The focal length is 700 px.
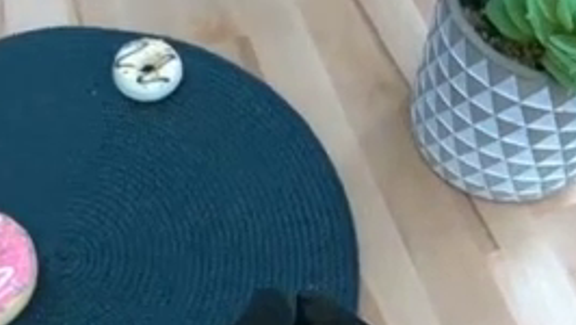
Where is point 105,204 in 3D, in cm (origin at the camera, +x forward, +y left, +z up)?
(46.0, 12.2, -2.8)

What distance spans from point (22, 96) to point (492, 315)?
35.3cm

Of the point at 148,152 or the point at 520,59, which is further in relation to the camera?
the point at 148,152

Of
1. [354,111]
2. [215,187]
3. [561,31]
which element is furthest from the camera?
[354,111]

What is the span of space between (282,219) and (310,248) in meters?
0.026

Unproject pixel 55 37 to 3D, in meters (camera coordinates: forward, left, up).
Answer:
(0.531, 0.177, 0.095)

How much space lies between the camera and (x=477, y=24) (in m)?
0.395

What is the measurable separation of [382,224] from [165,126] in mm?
163

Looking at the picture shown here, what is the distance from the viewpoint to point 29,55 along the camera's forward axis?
0.522 metres

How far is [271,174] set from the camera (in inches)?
18.70

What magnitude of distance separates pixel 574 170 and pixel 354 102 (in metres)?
0.154

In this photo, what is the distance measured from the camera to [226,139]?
0.488 metres

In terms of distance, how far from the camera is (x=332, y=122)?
1.654ft

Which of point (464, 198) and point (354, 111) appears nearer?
point (464, 198)

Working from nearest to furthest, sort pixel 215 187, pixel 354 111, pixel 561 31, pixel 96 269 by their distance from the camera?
pixel 561 31 → pixel 96 269 → pixel 215 187 → pixel 354 111

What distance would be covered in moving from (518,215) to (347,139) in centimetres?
12.3

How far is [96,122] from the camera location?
49.2 centimetres

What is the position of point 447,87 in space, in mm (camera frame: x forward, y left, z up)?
(421, -92, 43)

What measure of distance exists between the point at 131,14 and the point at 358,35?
0.177 metres

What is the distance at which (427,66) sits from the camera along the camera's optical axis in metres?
0.448

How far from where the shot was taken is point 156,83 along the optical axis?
0.494 metres

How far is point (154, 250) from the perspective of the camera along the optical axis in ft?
1.459
